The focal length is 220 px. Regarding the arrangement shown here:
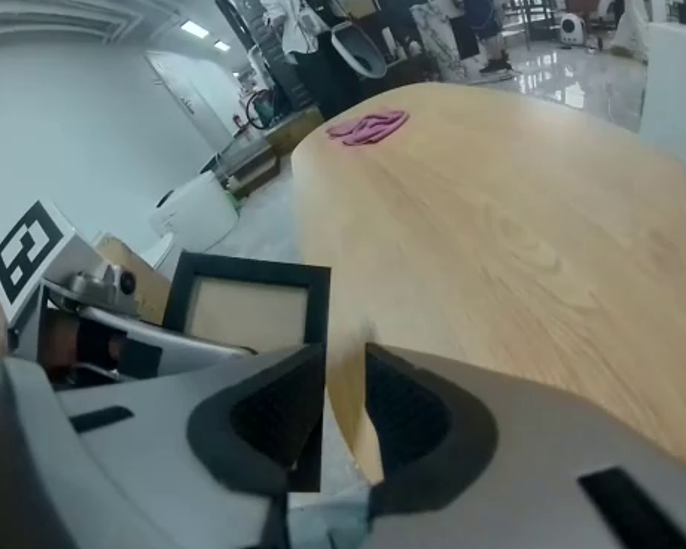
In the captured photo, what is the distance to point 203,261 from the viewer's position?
0.143m

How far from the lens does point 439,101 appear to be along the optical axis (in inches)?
15.61

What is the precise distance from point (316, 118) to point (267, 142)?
59.6 cm

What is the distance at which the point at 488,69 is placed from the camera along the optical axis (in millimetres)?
1352

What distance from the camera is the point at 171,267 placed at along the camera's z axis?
2.917 ft

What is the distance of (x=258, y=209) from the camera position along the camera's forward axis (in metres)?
1.686

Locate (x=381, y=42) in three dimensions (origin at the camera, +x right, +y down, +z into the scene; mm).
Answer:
(413, -2379, 1580)

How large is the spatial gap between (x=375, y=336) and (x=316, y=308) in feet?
0.232

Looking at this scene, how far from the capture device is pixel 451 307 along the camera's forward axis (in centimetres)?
17.4

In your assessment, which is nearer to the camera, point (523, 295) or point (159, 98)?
point (523, 295)

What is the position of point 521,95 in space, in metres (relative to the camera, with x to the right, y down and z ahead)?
(0.347, -0.326, 0.277)

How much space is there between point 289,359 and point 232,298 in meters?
0.070

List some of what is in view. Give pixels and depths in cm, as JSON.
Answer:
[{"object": "pink cloth", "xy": [368, 130], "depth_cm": 42.2}]

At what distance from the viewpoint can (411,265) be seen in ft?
0.700

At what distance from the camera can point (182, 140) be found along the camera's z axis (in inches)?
84.87

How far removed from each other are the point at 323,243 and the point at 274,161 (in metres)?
2.058

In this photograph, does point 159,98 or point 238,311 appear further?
point 159,98

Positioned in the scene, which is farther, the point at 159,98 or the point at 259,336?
the point at 159,98
